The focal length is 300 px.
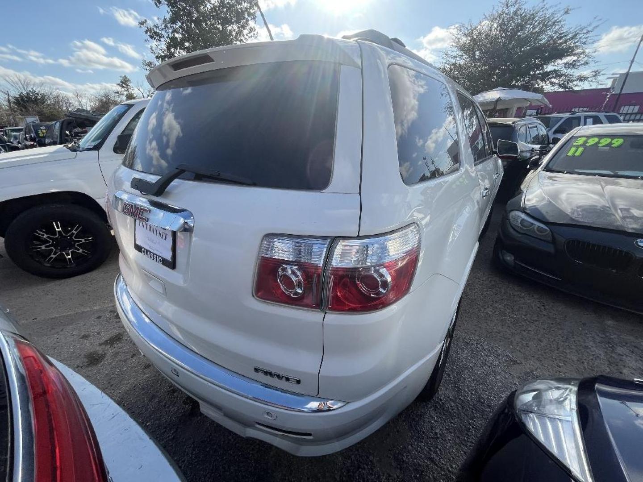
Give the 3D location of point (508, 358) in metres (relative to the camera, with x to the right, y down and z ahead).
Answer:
(1.42, 0.89, 2.30)

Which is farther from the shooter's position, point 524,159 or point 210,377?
point 524,159

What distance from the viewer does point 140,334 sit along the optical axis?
1.50 metres

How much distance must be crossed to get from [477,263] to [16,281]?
5.50 metres

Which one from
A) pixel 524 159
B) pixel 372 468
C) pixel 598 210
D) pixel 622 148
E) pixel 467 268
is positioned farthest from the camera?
pixel 524 159

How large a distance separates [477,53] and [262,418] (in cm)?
2239

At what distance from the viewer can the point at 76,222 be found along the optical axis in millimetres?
3355

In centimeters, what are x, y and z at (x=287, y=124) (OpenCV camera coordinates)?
(-14, -47, 121)

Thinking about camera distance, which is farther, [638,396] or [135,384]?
[135,384]

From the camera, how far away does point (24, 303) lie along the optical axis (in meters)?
3.05

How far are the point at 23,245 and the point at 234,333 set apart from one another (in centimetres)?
345

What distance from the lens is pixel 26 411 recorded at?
0.68 meters

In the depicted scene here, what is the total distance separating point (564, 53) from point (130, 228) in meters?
22.9

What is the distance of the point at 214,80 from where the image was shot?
4.78ft

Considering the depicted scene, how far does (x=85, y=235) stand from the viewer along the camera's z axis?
3449 millimetres

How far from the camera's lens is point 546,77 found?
58.1 ft

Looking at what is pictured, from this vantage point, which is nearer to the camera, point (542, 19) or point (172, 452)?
point (172, 452)

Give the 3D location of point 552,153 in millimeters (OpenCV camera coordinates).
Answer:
(3216, -1217, 4211)

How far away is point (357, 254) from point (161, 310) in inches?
40.2

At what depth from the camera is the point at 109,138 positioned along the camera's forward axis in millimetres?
3531

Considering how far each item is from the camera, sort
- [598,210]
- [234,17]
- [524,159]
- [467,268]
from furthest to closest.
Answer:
[234,17], [524,159], [598,210], [467,268]

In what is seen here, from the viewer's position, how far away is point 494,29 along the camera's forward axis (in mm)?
17141

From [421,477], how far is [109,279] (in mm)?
3605
